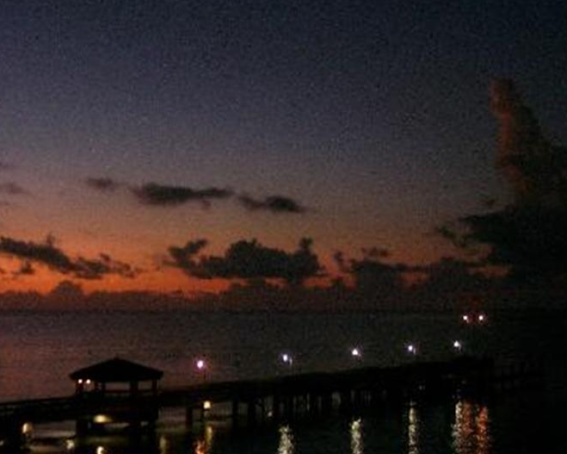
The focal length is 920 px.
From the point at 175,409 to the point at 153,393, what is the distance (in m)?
16.5

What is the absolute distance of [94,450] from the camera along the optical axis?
48.2 metres

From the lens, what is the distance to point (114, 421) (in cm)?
5278

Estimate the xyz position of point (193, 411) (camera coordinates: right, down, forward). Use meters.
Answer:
(-6.33, 12.90, 64.26)

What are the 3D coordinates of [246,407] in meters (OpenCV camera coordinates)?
(-2.90, 14.17, 72.08)

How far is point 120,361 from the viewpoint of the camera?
169 feet

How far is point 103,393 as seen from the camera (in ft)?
172

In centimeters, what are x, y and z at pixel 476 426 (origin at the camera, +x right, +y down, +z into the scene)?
(1283, 1332, 6196)

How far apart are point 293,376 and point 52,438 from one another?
65.7 ft

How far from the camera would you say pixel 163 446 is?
50.5 m

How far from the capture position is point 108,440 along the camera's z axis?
51.2m

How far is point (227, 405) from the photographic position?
7196cm

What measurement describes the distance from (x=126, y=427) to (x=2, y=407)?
10818mm

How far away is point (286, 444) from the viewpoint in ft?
173

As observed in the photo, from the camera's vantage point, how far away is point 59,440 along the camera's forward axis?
5041 centimetres

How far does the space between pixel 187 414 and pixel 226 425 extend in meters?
3.18
